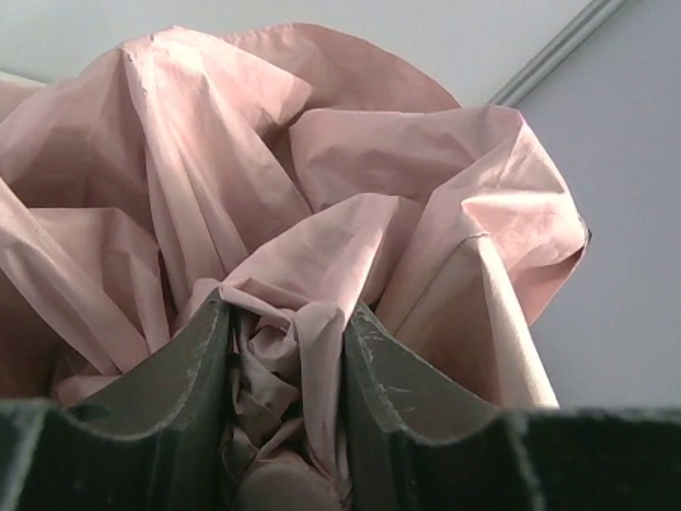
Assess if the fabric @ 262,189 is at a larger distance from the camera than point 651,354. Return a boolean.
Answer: false
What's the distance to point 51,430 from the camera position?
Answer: 3.8 cm
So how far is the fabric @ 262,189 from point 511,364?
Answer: 9.5 cm
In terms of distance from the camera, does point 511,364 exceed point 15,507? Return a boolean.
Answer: true
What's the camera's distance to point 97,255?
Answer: 16.2 cm
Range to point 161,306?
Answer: 16.3 cm
